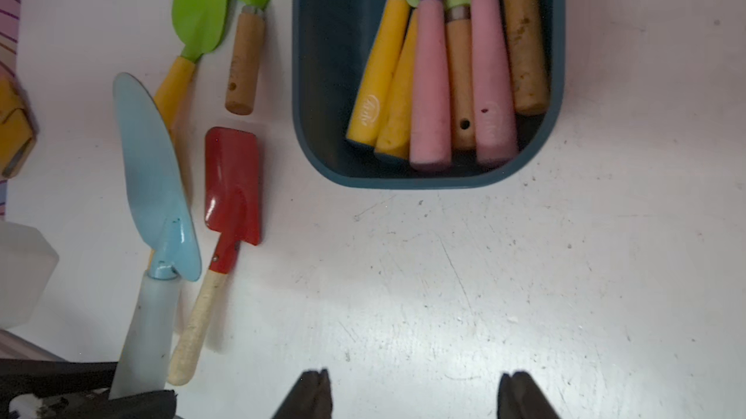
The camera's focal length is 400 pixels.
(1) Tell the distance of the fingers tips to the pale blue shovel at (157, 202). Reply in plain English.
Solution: About 17.9 cm.
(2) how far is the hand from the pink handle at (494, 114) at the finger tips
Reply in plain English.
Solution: About 16.5 cm straight-line.
